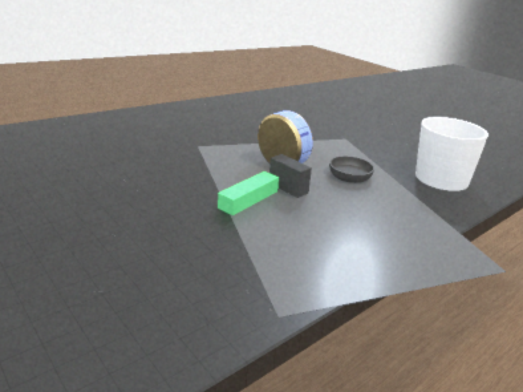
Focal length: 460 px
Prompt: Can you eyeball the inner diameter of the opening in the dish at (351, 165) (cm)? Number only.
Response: 6

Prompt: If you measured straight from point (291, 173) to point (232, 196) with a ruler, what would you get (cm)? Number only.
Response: 9

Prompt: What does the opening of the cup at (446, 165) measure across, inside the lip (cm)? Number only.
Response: 9

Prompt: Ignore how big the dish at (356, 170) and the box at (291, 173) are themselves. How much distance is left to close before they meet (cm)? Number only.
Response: 6

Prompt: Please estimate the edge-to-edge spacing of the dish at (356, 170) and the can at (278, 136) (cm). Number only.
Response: 3

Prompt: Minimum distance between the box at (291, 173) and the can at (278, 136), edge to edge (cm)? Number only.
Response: 2

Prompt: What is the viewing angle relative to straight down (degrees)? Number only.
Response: 62

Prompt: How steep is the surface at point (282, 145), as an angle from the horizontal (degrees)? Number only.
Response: 90

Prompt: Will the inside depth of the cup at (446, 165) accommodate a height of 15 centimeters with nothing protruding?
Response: no

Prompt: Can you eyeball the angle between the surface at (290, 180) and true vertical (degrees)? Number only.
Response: 0

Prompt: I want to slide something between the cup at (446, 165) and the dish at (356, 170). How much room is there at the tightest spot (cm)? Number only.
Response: 7

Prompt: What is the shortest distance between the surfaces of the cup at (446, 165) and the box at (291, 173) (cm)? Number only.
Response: 19

